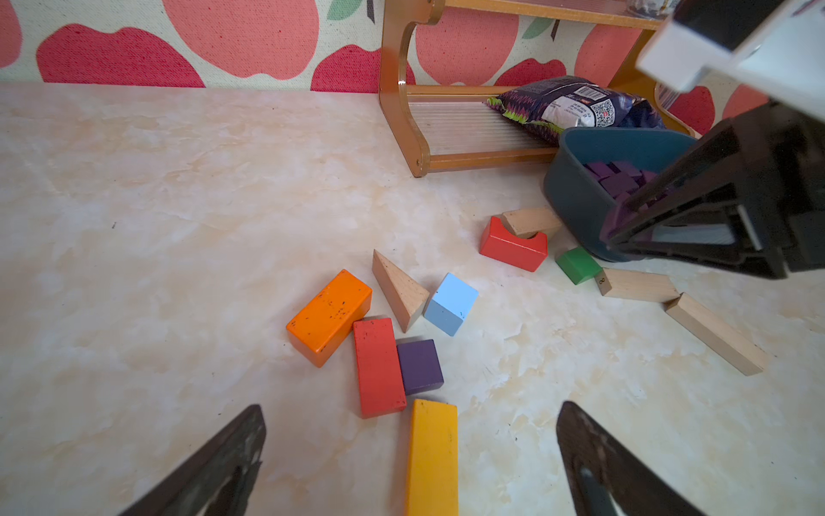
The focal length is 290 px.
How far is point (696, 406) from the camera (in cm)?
23.6
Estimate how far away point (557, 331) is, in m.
0.257
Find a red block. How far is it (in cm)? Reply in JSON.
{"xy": [505, 248], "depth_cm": 28.1}
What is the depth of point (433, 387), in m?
0.205
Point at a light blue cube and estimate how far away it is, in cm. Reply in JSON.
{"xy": [451, 302], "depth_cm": 22.4}
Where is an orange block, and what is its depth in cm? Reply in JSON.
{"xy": [319, 328], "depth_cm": 19.6}
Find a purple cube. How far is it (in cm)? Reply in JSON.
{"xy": [422, 375], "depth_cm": 20.3}
